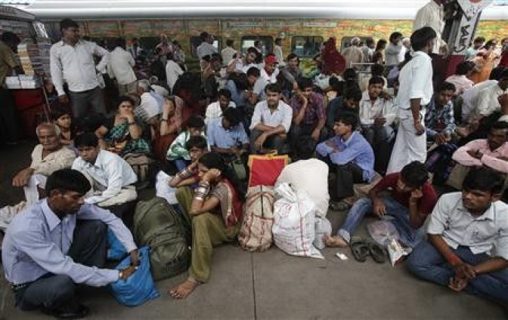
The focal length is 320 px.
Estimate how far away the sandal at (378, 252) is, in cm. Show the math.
Endpoints: (369, 243), (384, 262)
Physical span ≈ 22.7 cm
Span in the image = sqrt((384 - 369)^2 + (262 - 243)^2) = 24 px
Depth = focal length * physical span / span in the image = 320 * 22.7 / 24 = 302.7 cm
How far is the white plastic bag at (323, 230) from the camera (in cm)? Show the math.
Endpoints: (322, 216), (320, 250)
Physical span ≈ 32.3 cm
Span in the image = sqrt((322 - 320)^2 + (250 - 216)^2) = 34 px
Depth = focal length * physical span / span in the image = 320 * 32.3 / 34 = 304.0 cm
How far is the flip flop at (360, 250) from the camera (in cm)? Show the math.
Endpoints: (359, 236), (359, 262)
Physical span ≈ 24.0 cm
Span in the image = 262 - 236 = 26 px
Depth = focal length * physical span / span in the image = 320 * 24.0 / 26 = 295.4 cm
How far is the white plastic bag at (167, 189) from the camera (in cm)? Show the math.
Endpoints: (162, 170), (168, 202)
Physical span ≈ 35.5 cm
Span in the image = sqrt((168 - 162)^2 + (202 - 170)^2) = 33 px
Depth = focal length * physical span / span in the image = 320 * 35.5 / 33 = 344.2 cm
